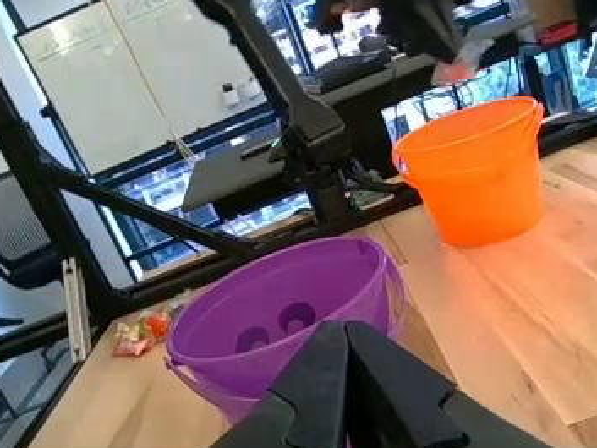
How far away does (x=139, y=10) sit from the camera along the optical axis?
10.816 ft

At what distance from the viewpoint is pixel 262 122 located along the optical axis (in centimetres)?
345.7

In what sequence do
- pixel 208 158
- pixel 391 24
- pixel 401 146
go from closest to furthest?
pixel 391 24 < pixel 401 146 < pixel 208 158

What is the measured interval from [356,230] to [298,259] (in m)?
0.356

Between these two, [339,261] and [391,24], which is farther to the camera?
[391,24]

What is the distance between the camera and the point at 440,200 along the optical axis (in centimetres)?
55.6

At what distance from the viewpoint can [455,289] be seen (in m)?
0.498

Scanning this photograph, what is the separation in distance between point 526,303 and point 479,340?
0.056 meters

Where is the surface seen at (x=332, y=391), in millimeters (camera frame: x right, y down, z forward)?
(5, 23, 73)

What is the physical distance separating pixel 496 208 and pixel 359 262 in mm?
225

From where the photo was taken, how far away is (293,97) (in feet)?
2.374

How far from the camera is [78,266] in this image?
0.764 metres

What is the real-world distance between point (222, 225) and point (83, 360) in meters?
0.472

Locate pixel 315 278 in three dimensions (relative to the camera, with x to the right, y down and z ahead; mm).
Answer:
(13, 40, 407)

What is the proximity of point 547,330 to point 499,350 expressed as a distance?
3.7 cm

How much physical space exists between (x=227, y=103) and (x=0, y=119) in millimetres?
2797

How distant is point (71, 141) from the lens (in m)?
3.482

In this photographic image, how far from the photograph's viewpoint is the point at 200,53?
335.5 cm

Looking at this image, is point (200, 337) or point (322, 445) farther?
point (200, 337)

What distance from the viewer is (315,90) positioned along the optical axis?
114.4 cm

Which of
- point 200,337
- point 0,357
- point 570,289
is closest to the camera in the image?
point 200,337

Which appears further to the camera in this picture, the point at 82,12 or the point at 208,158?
the point at 82,12

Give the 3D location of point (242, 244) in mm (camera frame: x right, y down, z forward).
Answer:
(-77, 29, 770)
